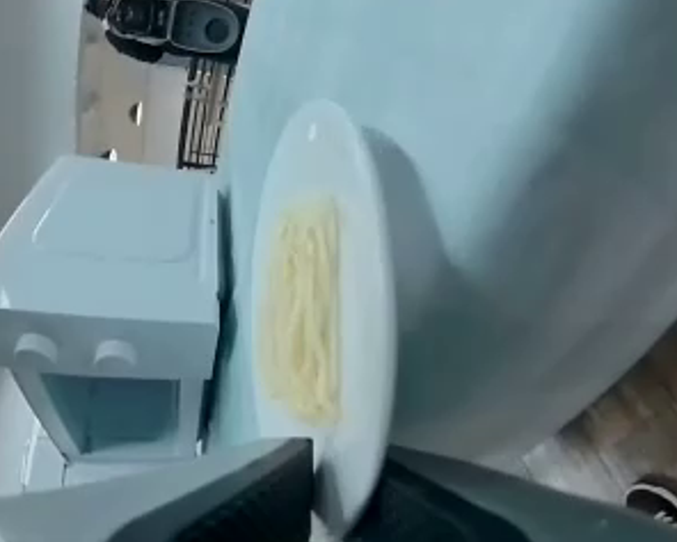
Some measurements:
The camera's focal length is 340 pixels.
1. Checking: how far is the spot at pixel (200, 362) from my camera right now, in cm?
About 32.8 cm
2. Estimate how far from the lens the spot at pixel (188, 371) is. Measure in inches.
About 13.1 in
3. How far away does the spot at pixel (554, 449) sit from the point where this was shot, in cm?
About 73.4 cm
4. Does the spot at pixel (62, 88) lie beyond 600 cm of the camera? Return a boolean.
False
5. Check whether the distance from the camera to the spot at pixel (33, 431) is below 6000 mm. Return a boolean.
True
